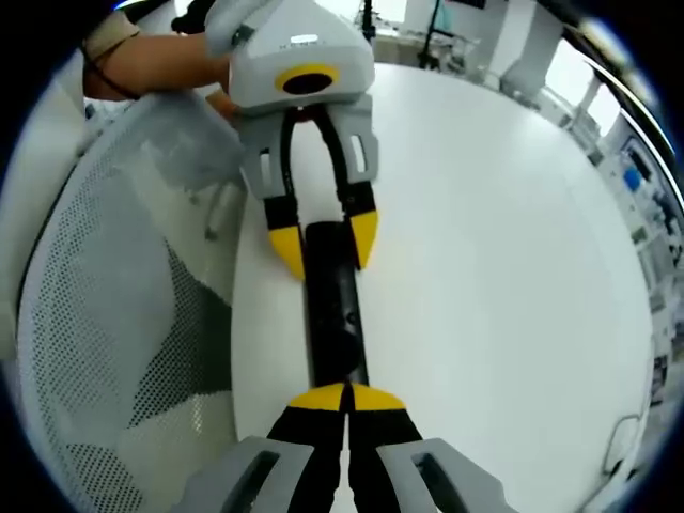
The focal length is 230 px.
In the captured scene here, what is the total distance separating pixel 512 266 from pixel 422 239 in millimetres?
113

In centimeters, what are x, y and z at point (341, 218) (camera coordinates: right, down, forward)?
(-0.2, -5.2, 21.0)

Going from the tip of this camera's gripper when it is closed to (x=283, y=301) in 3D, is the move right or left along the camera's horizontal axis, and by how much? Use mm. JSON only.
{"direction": "left", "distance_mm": 60}

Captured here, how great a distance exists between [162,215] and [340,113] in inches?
39.71

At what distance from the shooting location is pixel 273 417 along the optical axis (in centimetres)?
14.2

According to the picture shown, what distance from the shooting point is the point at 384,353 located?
16.6 cm

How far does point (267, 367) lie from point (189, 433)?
1098mm

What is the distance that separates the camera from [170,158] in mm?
625

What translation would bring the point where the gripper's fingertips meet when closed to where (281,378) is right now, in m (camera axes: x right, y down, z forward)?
(-0.059, 0.025, 0.027)

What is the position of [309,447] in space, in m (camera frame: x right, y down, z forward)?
(-0.010, 0.051, 0.052)

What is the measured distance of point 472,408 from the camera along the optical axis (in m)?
0.147

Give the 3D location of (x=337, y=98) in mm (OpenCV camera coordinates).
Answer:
(-4, -109, 110)

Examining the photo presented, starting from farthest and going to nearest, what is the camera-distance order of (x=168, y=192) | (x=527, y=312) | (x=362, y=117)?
(x=168, y=192)
(x=527, y=312)
(x=362, y=117)

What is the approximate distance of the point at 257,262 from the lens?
0.189 metres

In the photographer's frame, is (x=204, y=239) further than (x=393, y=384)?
Yes

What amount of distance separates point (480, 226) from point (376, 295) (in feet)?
0.487

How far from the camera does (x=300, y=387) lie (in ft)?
0.503

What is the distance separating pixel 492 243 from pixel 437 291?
97mm

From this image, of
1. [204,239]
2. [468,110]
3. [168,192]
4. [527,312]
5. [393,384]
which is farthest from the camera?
[204,239]

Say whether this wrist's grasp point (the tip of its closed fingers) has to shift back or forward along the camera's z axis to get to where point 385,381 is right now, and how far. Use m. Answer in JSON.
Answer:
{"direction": "forward", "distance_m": 0.030}

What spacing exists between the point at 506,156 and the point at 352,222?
349mm

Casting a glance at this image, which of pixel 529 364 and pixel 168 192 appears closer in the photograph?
pixel 529 364

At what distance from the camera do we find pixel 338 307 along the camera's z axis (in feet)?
0.543

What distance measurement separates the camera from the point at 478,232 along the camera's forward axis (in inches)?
8.39

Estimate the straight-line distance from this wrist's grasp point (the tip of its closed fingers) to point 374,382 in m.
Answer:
0.042

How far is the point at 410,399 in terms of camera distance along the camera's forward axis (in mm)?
152

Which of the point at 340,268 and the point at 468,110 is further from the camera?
the point at 468,110
